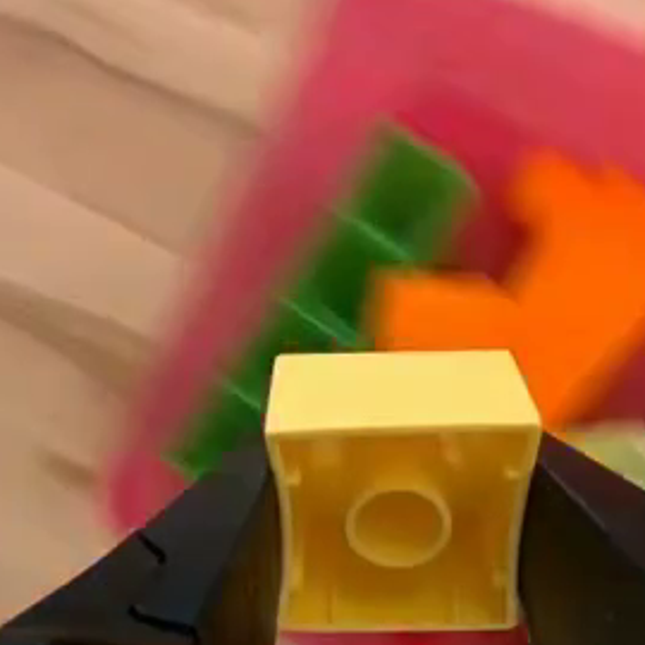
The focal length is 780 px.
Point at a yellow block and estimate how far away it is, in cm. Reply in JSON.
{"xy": [402, 428], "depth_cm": 9.2}
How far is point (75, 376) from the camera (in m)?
0.30
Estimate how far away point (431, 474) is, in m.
0.10
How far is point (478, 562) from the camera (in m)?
0.10
